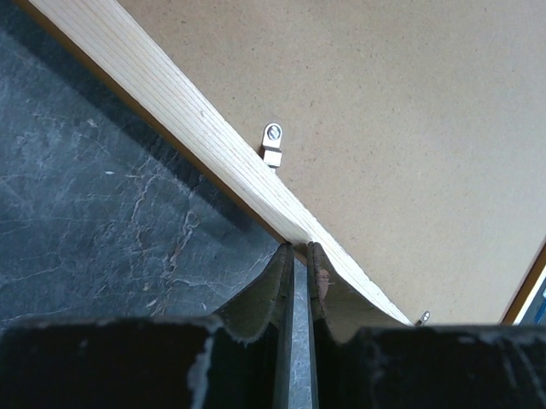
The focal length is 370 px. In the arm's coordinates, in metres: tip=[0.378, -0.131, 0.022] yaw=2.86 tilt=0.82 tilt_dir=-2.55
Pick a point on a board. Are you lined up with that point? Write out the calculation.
Board: pixel (444, 104)
Where the gripper would land if lowered straight down: (289, 246)
Error right in the picture ≈ 0.100 m
Error up in the picture ≈ 0.056 m
Picture right, in the arm's axes = (cos(yaw), sin(yaw)) = (cos(2.86), sin(2.86)) = (-0.961, 0.278)
Picture up, in the arm's axes = (-sin(yaw), cos(yaw)) = (-0.278, -0.961)
Move = error right * picture right + error up * picture up = 0.100 * (-0.961, 0.278) + 0.056 * (-0.278, -0.961) = (-0.112, -0.026) m
New position = tip + move = (0.378, -0.131) + (-0.112, -0.026) = (0.266, -0.157) m
Distance to move = sqrt((-0.112)^2 + (-0.026)^2) = 0.115 m
Lined up (within 0.02 m)? 0.115 >= 0.02, so no
